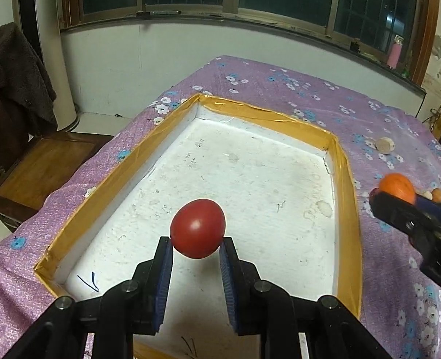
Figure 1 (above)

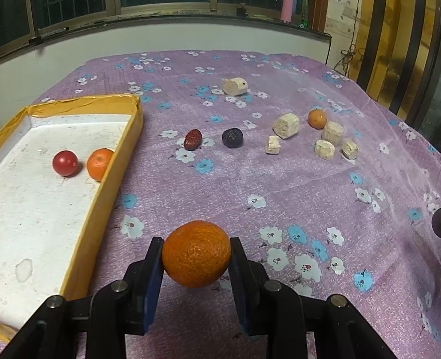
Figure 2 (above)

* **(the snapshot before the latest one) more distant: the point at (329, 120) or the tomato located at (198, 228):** The point at (329, 120).
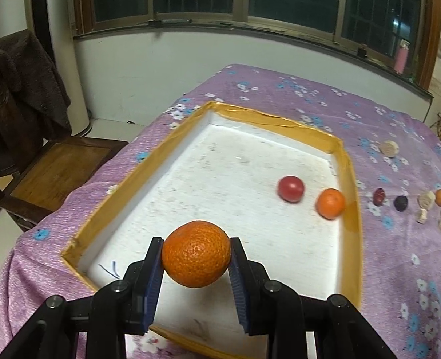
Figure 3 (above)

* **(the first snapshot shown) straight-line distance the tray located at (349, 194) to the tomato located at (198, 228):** 18.7 centimetres.
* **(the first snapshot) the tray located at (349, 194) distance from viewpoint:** 21.3 centimetres.
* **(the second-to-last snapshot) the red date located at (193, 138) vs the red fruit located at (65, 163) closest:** The red fruit.
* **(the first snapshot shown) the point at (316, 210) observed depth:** 23.2 centimetres.
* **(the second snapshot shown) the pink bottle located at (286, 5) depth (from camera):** 97.9 centimetres.
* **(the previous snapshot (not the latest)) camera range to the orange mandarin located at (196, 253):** 9.5 centimetres.
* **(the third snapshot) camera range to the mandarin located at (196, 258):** 9.3 centimetres.
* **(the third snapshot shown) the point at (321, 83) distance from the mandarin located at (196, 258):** 72.5 centimetres.
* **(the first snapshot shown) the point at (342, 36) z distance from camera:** 99.1 centimetres.
